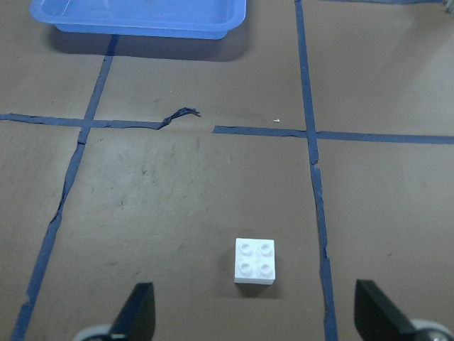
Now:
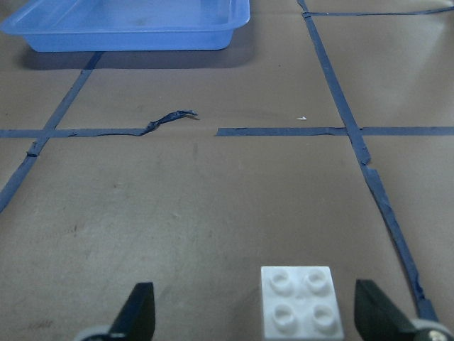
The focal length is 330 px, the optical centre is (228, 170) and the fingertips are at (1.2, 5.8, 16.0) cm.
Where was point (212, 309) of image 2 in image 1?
[207, 257]
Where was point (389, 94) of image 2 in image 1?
[346, 98]
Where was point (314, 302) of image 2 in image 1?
[262, 260]
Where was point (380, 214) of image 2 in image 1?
[314, 203]
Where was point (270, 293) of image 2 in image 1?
[239, 253]
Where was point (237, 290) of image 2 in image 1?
[222, 247]
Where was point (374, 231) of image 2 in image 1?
[308, 214]
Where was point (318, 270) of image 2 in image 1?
[268, 242]
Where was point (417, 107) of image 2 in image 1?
[364, 113]
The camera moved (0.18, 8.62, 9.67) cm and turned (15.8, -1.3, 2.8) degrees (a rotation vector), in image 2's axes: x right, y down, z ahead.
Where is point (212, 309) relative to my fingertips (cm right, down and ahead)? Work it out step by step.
Same point in image 1: (207, 257)
Lens distortion: small
With the camera's turn undone = (207, 257) rotated by (-15.8, 1.3, -2.8) degrees = (220, 366)
Parallax in y = 366 - 309 = 57 px
Pixels from centre = 366 - 170 = 196 px
Depth = (focal length * move down - pixels from centre * move ahead) / parallax = (330 * 8.62 - 196 * 9.67) / 57 = (2844.6 - 1895.32) / 57 = 949.28 / 57 = 16.7 cm
Right of the camera = (x - centre x) * depth / focal length = (212 - 228) * 16.7 / 330 = -0.8 cm
Down from the camera = (y - centre y) * depth / focal length = (309 - 170) * 16.7 / 330 = 7.0 cm
From the fingertips = (right, down, depth) - fingertips = (-0.8, 7.0, 16.7) - (1.2, 5.8, 16.0) = (-2.0, 1.2, 0.7) cm
Between the fingers? maybe
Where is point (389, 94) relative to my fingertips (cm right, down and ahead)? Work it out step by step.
Same point in image 1: (346, 98)
Lens distortion: small
With the camera's turn undone = (346, 98) rotated by (-15.8, 1.3, -2.8) degrees = (350, 184)
Parallax in y = 184 - 94 = 90 px
Pixels from centre = 184 - 170 = 14 px
Depth = (focal length * move down - pixels from centre * move ahead) / parallax = (330 * 8.62 - 14 * 9.67) / 90 = (2844.6 - 135.38) / 90 = 2709.22 / 90 = 30.1 cm
Right of the camera = (x - centre x) * depth / focal length = (389 - 228) * 30.1 / 330 = 14.7 cm
Down from the camera = (y - centre y) * depth / focal length = (94 - 170) * 30.1 / 330 = -6.9 cm
From the fingertips = (right, down, depth) - fingertips = (14.7, -6.9, 30.1) - (1.2, 5.8, 16.0) = (13.5, -12.7, 14.1) cm
Between the fingers? no
